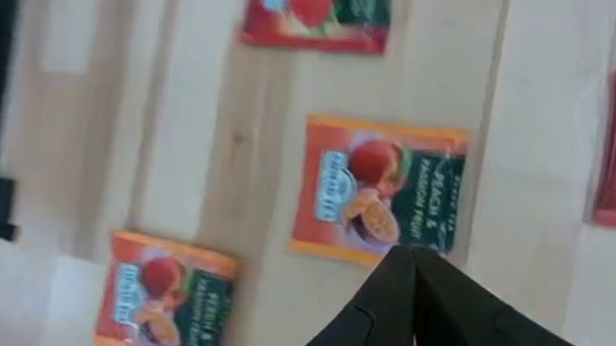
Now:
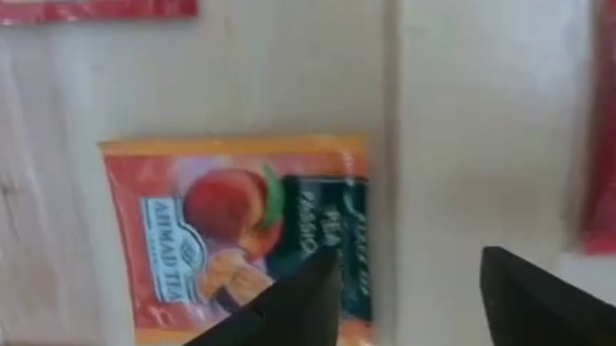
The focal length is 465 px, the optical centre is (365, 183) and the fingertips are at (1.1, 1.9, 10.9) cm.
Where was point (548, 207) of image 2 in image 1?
[576, 191]
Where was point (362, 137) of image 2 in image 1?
[466, 133]
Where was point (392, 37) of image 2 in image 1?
[492, 81]
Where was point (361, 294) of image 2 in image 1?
[448, 229]
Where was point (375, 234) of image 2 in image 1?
[464, 192]
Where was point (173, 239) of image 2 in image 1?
[336, 178]
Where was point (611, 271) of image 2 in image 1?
[613, 239]
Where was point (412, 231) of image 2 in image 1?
[487, 194]
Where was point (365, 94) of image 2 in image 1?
[471, 109]
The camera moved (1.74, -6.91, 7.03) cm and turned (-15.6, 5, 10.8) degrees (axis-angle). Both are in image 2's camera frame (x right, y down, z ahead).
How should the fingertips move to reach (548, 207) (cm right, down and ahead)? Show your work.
Same point in image 1: (576, 191)
Lens distortion: small
Without the rotation = (576, 191) rotated by (15.6, -5, -10.8) degrees = (523, 27)
Parallax in y = 27 − 207 = -180 px
Pixels from centre = 27 − 183 = -156 px
Depth = (focal length × move down − pixels from centre × move ahead) ÷ parallax = (465 × (-6.91) − (-156) × 7.03) ÷ (-180) = (-3213.15 − (-1096.68)) ÷ (-180) = -2116.47 ÷ (-180) = 11.8 cm
Right of the camera = (x − centre x) × depth ÷ focal length = (548 − 365) × 11.8 ÷ 465 = 4.6 cm
Down from the camera = (y − centre y) × depth ÷ focal length = (207 − 183) × 11.8 ÷ 465 = 0.6 cm
From the fingertips = (right, down, depth) − fingertips = (4.6, 0.6, 11.8) − (1.1, 1.9, 10.9) = (3.5, -1.3, 0.9) cm
Between the fingers? maybe
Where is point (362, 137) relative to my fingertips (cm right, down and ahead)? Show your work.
Same point in image 1: (466, 133)
Lens distortion: small
Without the rotation = (466, 133) rotated by (15.6, -5, -10.8) degrees = (406, -16)
Parallax in y = -16 − 137 = -153 px
Pixels from centre = -16 − 183 = -199 px
Depth = (focal length × move down − pixels from centre × move ahead) ÷ parallax = (465 × (-6.91) − (-199) × 7.03) ÷ (-153) = (-3213.15 − (-1398.97)) ÷ (-153) = -1814.18 ÷ (-153) = 11.9 cm
Right of the camera = (x − centre x) × depth ÷ focal length = (362 − 365) × 11.9 ÷ 465 = -0.1 cm
Down from the camera = (y − centre y) × depth ÷ focal length = (137 − 183) × 11.9 ÷ 465 = -1.2 cm
From the fingertips = (right, down, depth) − fingertips = (-0.1, -1.2, 11.9) − (1.1, 1.9, 10.9) = (-1.2, -3.1, 1.0) cm
Between the fingers? no
